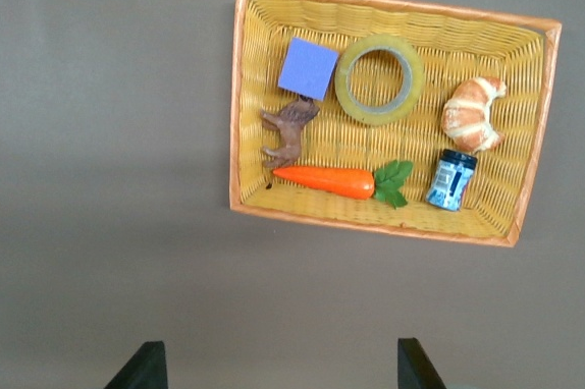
> To spot the croissant near the end of an edge-to-edge sweep of the photo, should the sweep begin at the right or left edge?
Left
> If this image were mirrored left-to-right, would the croissant then be to the right or left of the carrot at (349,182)?
Left
> In top-left-origin pixel coordinates, would checking whether the y of the croissant is below the y of the carrot numerically return true?
Yes
> Is the carrot inside a full-height crop that spans from the image's left edge to the gripper?
No
> Hit the tape from its right side, as seen in the image: would it move toward the picture's middle?
Yes
